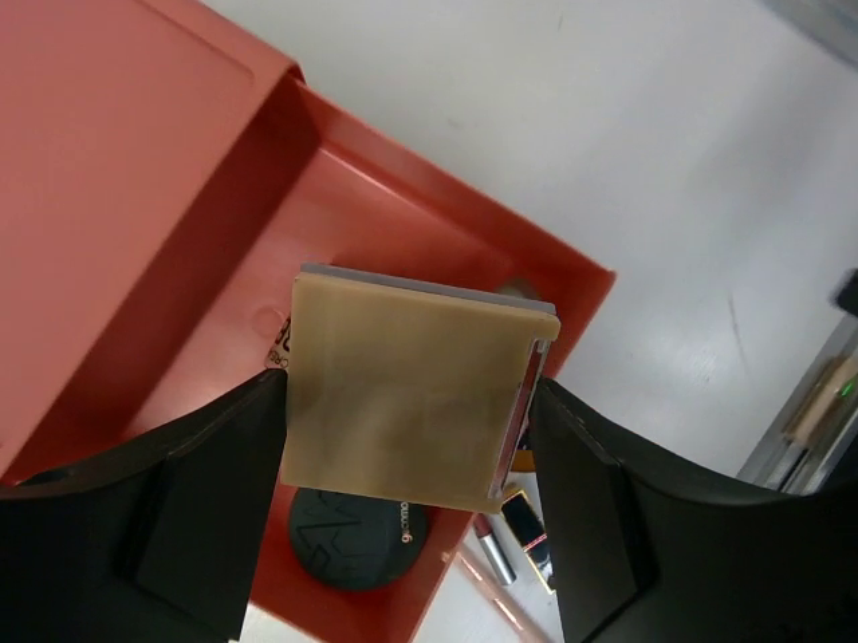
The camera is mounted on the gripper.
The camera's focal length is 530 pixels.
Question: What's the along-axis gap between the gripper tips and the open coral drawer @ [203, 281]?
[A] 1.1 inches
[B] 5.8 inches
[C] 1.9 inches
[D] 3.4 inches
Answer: D

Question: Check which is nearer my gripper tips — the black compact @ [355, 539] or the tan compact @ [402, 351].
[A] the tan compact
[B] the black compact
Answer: A

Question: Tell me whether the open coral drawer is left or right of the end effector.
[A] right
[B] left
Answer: B

